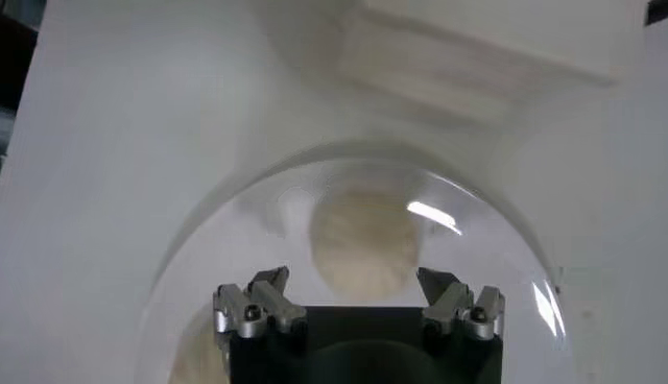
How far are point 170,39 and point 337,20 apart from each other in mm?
135

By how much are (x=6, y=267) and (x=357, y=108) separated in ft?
0.927

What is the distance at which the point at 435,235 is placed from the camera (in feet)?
0.835

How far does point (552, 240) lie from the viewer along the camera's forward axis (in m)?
0.276

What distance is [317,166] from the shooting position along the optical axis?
0.782ft

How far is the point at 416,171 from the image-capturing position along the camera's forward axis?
0.242 metres

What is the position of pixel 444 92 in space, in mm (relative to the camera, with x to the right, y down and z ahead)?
(88, -84, 282)

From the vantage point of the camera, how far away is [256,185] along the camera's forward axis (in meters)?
0.237

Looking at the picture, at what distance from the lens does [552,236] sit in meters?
0.277

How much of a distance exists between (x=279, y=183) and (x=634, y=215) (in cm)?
29.4

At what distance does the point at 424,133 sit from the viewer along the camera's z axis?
276mm

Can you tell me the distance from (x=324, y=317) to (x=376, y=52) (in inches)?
8.53

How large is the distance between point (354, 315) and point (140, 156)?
206 millimetres

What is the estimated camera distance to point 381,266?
0.852ft

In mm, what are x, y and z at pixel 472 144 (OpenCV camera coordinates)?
(110, -40, 279)

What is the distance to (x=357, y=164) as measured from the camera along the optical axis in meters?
0.240

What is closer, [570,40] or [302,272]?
[302,272]

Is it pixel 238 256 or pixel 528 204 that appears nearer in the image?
pixel 238 256

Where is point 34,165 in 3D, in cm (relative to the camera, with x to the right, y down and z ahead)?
(-22.6, -2.1, 25.3)

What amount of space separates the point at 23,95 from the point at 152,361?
222 mm
